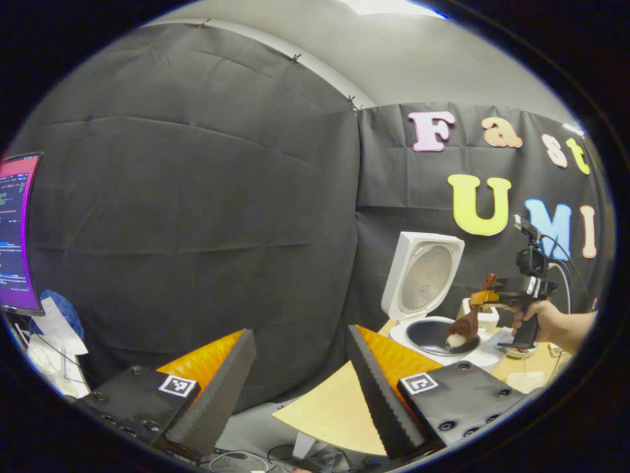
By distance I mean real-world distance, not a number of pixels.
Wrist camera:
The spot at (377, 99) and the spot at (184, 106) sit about 327.0 cm from each other.
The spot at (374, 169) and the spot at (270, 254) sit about 84.0 cm from each other.
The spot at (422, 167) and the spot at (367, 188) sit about 36.1 cm from each other.
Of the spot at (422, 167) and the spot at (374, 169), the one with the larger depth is the spot at (374, 169).
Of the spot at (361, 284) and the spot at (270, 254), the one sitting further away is the spot at (361, 284).
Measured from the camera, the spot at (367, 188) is 117.4 cm away.
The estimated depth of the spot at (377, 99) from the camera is 256.7 cm.
